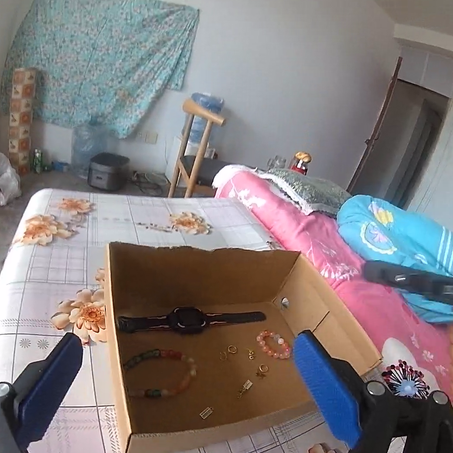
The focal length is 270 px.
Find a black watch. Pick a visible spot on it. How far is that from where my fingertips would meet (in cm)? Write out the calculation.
Where the fingertips would meet: at (188, 331), depth: about 13.1 cm
Black watch: at (187, 321), depth: about 36.6 cm
Ahead = object depth - fingertip depth = 36.6 - 13.1 = 23.5 cm
Right of the fingertips: about -0.1 cm
Down from the fingertips: about 4.8 cm
Straight-line distance = sqrt(ahead^2 + right^2 + down^2) = sqrt(23.5^2 + (-0.1)^2 + 4.8^2) = 24.0 cm
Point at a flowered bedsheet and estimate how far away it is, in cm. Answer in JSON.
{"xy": [49, 268], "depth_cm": 39.0}
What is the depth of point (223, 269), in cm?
37.8
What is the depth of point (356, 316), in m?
0.457
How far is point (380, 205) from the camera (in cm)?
79.1
